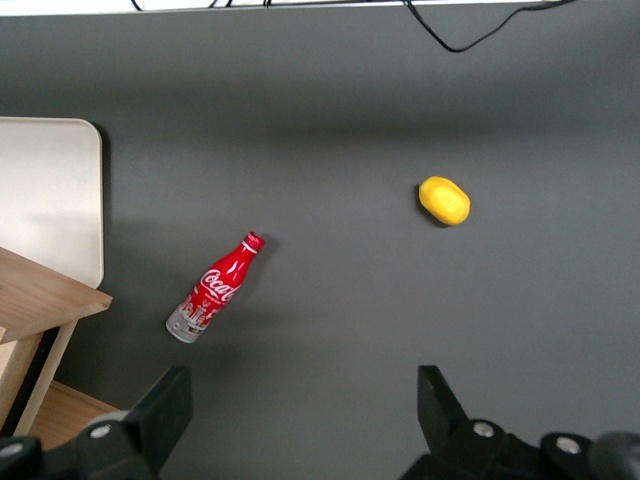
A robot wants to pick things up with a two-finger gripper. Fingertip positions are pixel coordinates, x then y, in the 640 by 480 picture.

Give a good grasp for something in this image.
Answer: [[424, 218], [458, 182]]

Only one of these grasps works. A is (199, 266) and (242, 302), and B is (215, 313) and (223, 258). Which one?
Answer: A

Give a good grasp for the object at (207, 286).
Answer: [[202, 269], [239, 299]]

